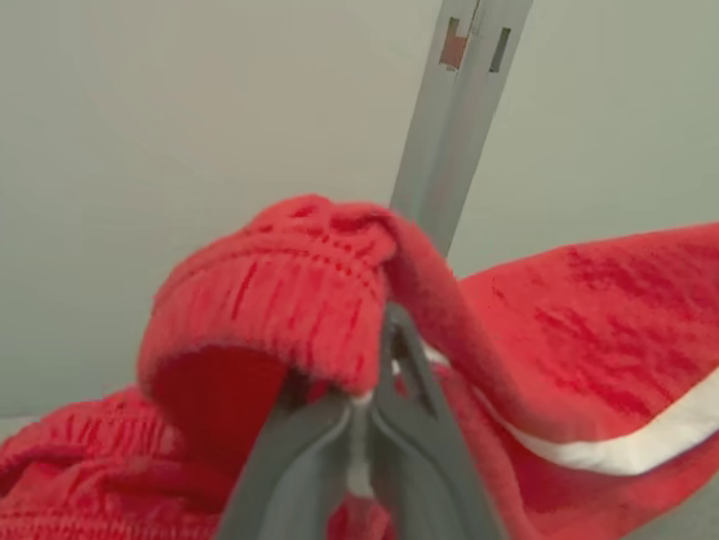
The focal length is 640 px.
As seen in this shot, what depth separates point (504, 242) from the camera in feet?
1.98

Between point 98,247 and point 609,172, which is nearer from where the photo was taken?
point 98,247

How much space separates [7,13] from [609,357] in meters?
0.39

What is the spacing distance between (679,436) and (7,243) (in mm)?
437

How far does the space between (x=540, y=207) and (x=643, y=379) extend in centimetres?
41.9

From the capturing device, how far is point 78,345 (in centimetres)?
50.0

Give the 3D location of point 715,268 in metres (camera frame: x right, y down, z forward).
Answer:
(0.108, 0.000, 0.196)

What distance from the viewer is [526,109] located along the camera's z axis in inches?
21.22

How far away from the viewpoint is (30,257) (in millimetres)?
453

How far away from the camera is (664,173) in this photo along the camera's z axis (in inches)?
24.64

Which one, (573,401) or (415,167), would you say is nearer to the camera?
(573,401)

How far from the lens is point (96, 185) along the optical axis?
445 millimetres

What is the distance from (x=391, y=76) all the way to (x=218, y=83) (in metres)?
0.13

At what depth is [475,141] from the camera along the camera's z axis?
0.54m

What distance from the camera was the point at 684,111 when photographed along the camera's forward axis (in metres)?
0.59

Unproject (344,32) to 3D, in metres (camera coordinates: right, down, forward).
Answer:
(-0.011, -0.169, 0.455)

